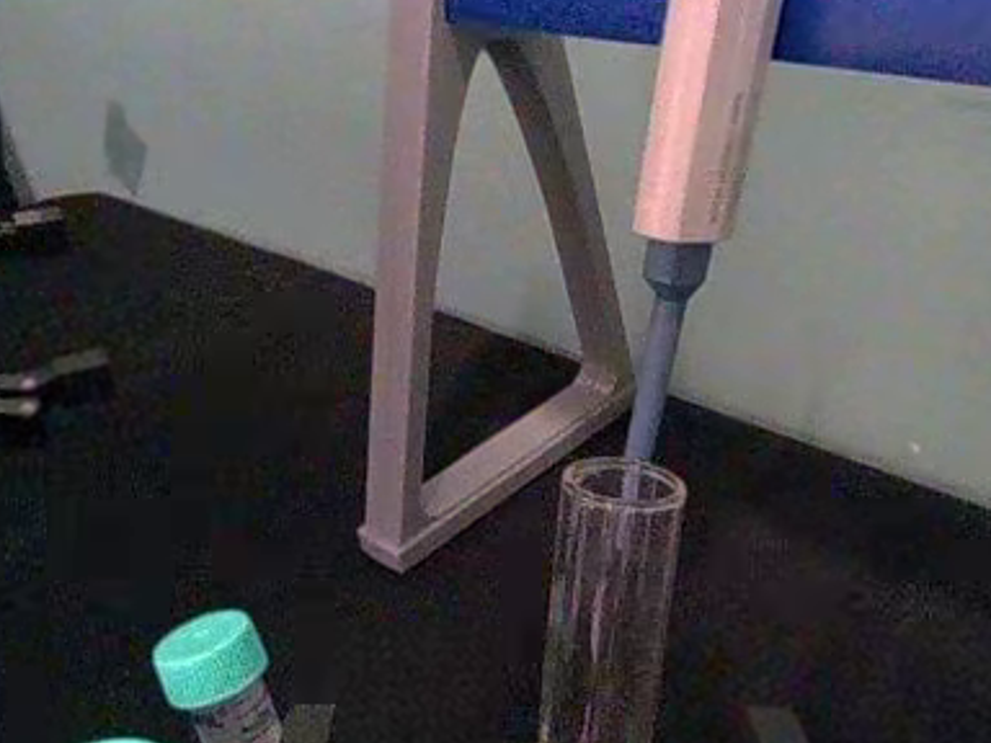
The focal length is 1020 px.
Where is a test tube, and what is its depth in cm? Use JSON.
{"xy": [618, 504], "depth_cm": 14.1}
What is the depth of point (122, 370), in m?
0.569
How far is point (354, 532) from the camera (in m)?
0.434
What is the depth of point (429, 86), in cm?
33.7
